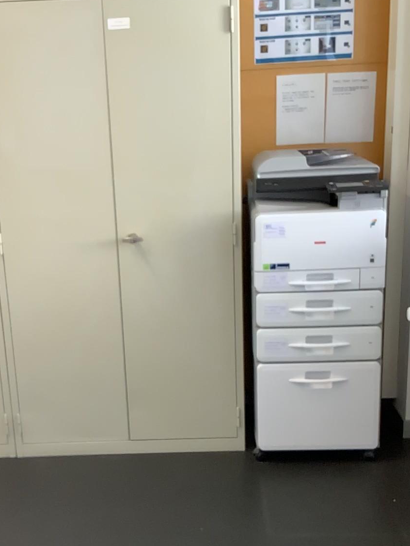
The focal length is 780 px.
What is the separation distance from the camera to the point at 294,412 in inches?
125

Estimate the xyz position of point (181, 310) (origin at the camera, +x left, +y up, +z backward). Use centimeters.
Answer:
(9, -16, -319)

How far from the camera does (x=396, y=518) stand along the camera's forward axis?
9.19 feet

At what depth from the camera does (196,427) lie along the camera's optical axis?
10.9ft

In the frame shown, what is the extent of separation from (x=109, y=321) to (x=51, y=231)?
443 mm

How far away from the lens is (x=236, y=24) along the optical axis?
2.94 metres

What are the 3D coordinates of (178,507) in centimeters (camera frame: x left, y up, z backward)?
(10, -88, -291)

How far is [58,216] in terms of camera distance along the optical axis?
3.08 meters

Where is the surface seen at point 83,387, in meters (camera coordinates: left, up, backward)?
(0.51, -0.48, -3.27)

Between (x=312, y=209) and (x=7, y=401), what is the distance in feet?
4.94

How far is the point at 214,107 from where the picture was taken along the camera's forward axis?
3.00 meters

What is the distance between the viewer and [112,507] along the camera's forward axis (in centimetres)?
292

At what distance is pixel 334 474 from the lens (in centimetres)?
313

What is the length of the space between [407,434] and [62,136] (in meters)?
1.96

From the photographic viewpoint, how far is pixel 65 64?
2.93 meters
